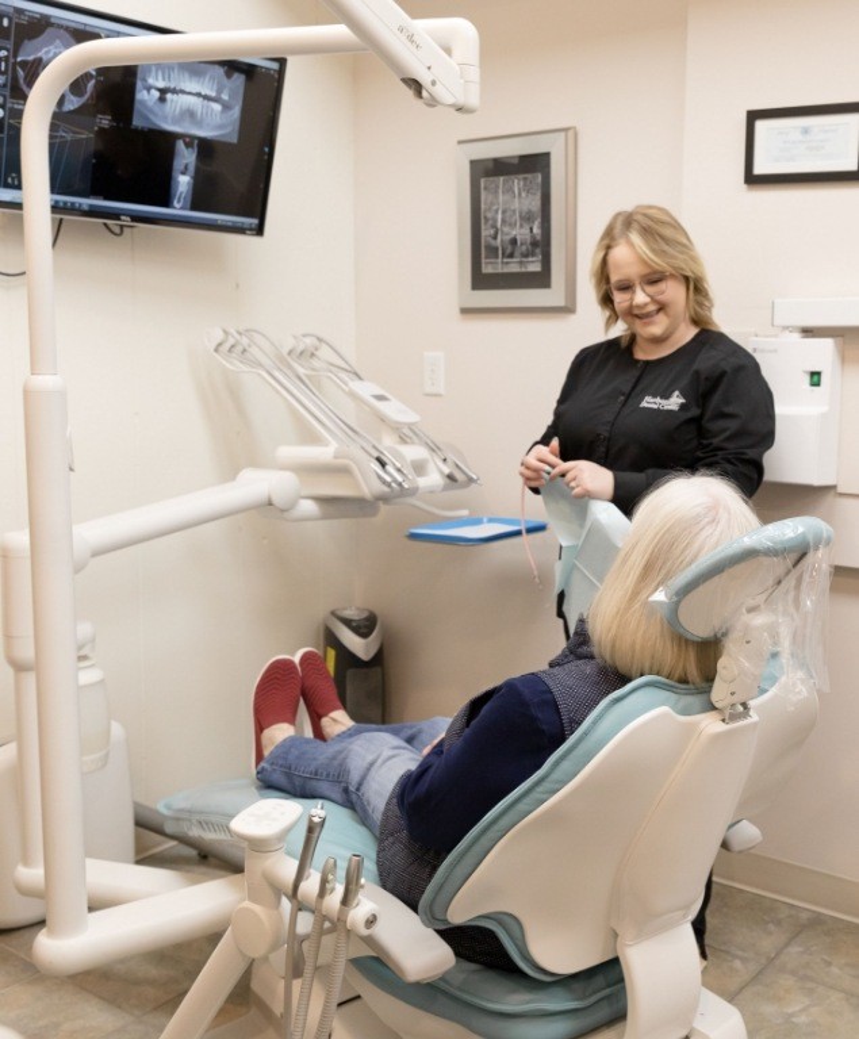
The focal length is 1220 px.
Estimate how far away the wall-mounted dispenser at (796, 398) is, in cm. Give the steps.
Endpoints: (793, 334), (793, 485)
Actual size ≈ 32.1 cm
Size in pixels = 485 − 334 = 151 px
Depth = focal length × actual size / size in pixels = 1220 × 32.1 / 151 = 259.4 cm
